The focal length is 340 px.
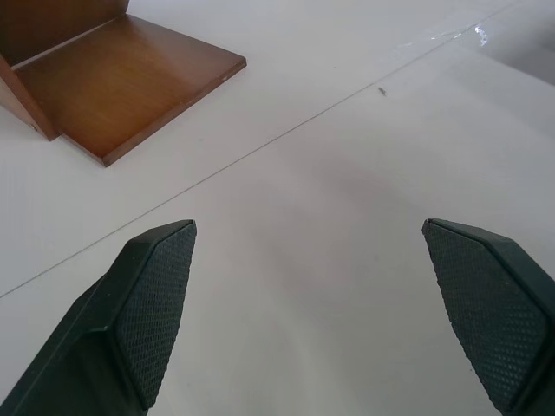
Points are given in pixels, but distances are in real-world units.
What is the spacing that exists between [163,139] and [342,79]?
0.159 meters

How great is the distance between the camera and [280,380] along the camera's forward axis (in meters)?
0.149

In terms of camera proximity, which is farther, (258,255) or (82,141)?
(82,141)

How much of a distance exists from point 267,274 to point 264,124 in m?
0.131

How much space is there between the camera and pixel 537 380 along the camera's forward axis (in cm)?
6.0

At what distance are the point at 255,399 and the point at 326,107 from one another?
0.214m

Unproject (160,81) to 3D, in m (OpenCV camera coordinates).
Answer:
(-0.102, -0.113, 0.295)

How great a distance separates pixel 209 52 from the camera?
323 mm

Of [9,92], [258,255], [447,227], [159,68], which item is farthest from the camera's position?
[159,68]

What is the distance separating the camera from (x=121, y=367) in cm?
6.1

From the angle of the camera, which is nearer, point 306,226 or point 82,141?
point 306,226

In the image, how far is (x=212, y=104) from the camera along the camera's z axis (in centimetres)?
28.3

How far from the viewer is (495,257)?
0.230 ft

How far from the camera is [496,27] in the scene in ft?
1.102

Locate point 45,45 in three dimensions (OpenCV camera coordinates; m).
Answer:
(-0.228, -0.163, 0.329)

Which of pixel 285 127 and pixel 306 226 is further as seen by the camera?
pixel 285 127

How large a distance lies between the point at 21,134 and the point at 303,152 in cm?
23.0

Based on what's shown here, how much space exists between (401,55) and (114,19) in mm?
311

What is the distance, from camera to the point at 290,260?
0.187 m

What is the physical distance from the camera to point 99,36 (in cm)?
35.3

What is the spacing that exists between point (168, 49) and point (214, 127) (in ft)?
0.411

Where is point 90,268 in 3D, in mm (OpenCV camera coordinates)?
(-109, 34, 197)

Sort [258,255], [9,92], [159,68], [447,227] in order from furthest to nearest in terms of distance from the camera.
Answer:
[159,68] → [9,92] → [258,255] → [447,227]
